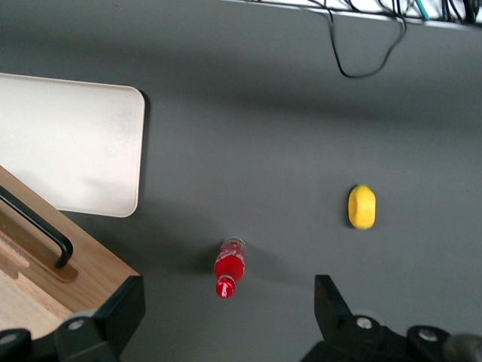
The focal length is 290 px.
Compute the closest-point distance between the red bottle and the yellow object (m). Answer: 0.21m
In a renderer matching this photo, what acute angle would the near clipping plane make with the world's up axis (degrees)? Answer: 84°
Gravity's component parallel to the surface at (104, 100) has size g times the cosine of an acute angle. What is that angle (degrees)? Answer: 89°
